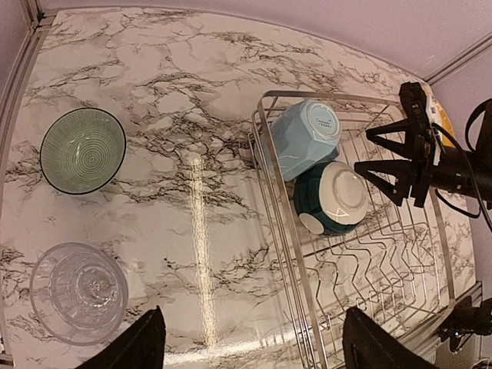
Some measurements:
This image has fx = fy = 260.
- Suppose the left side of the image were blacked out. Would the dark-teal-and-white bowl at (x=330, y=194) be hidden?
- No
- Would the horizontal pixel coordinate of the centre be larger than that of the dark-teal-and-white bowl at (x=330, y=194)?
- No
